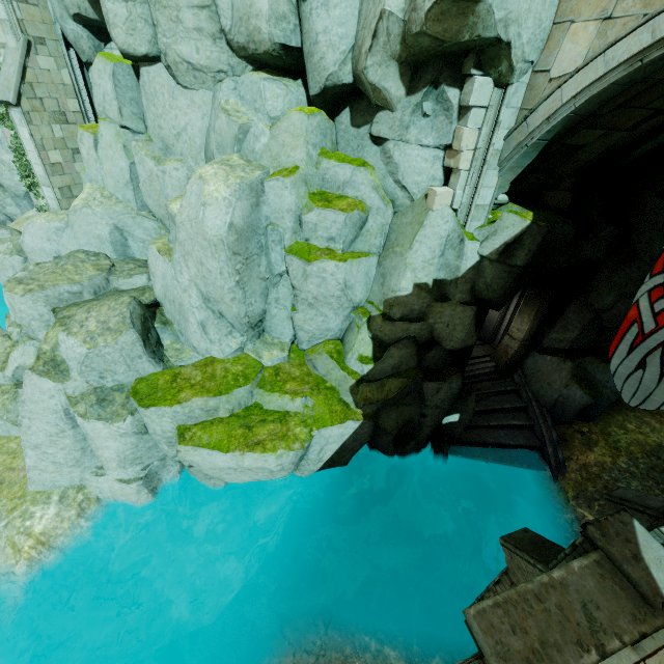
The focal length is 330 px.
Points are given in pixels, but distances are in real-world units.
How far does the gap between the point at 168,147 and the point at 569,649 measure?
14540mm

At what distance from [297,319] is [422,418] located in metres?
5.09

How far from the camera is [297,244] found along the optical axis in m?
9.51

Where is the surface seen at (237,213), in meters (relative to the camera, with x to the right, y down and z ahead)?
(-2.34, -2.93, 8.19)

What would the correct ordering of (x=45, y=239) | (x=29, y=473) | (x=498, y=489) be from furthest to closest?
1. (x=45, y=239)
2. (x=498, y=489)
3. (x=29, y=473)

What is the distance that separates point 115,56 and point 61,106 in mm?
3334

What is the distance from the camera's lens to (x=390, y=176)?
882 cm

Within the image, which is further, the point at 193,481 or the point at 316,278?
the point at 193,481

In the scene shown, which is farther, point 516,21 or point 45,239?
point 45,239

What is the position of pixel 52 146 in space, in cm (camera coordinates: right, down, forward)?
(-1044, -691, 1239)

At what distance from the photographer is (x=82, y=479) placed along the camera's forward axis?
951cm

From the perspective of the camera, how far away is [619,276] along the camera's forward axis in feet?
31.8

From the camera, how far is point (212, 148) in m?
9.95

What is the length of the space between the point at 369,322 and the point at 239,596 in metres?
7.93

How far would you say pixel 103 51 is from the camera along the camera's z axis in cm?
1191

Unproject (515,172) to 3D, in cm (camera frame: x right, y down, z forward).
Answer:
(430, -374, 779)

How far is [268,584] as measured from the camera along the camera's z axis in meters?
8.62

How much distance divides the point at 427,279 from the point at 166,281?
25.2ft

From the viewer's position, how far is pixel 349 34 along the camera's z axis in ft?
25.1

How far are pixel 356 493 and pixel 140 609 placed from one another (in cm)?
634

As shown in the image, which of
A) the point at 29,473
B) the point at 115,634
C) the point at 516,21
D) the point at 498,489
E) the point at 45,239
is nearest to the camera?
the point at 516,21

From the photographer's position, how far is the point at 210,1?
27.9 feet
